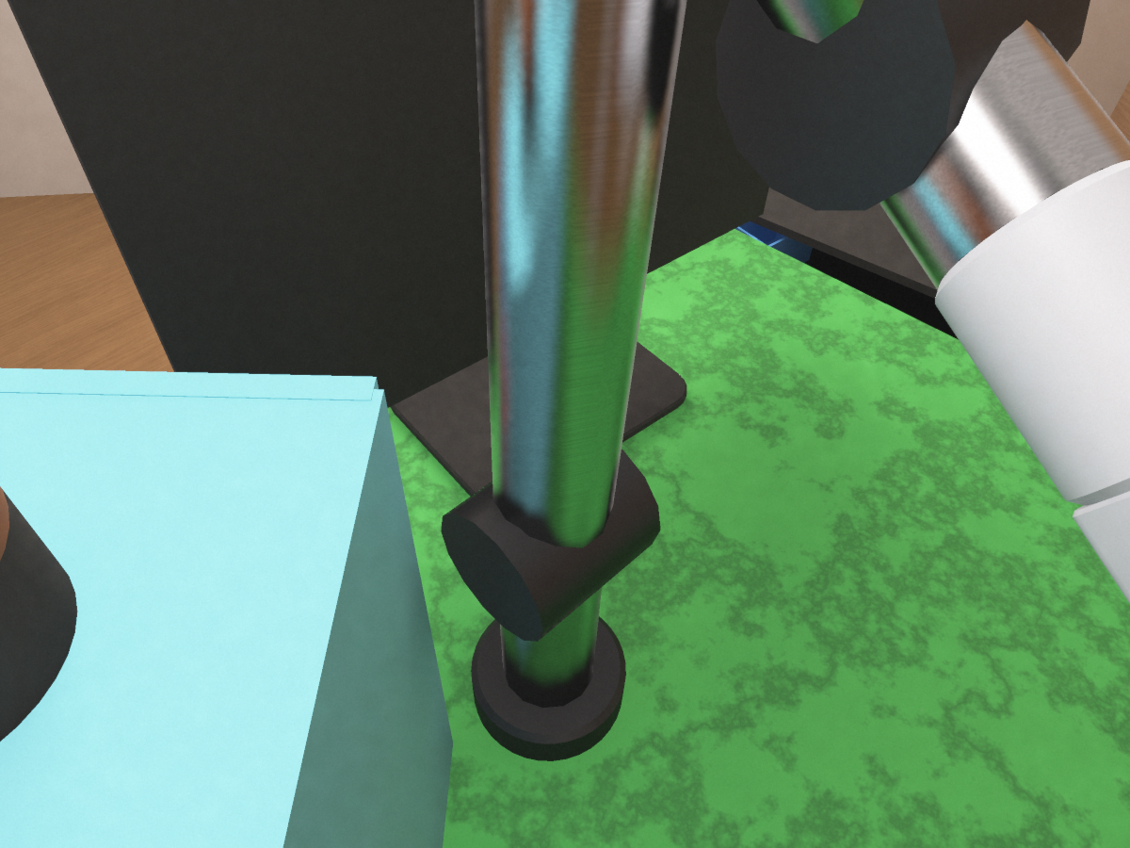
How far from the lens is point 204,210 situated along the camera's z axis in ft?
1.383

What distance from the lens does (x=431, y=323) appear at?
1.893 ft

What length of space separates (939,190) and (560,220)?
103 millimetres

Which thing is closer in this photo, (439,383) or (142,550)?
(142,550)

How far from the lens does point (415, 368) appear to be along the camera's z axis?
594mm

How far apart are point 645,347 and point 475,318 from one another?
8.60 inches

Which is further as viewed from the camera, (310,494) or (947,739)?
(947,739)

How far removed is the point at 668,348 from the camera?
2.529ft

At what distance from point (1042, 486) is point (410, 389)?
507 mm

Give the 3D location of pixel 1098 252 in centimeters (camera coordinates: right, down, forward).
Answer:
(12.5, -4.0, 19.5)

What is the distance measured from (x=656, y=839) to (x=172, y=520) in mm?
360

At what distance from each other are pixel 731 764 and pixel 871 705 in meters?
0.105

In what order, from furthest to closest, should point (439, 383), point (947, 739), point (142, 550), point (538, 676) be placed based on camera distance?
point (439, 383)
point (947, 739)
point (538, 676)
point (142, 550)

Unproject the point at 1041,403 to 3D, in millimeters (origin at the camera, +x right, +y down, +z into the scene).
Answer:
(119, -5, 208)

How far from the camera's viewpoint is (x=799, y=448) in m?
0.691

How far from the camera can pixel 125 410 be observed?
27.9 centimetres

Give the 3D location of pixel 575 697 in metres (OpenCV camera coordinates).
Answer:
(0.007, 0.165, 0.503)

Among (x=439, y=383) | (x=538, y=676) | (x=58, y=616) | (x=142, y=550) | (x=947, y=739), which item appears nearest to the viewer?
(x=58, y=616)

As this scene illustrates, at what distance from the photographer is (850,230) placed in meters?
1.464

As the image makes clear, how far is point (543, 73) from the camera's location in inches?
8.32

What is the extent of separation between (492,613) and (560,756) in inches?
5.56

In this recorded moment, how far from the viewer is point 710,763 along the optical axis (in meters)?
0.515
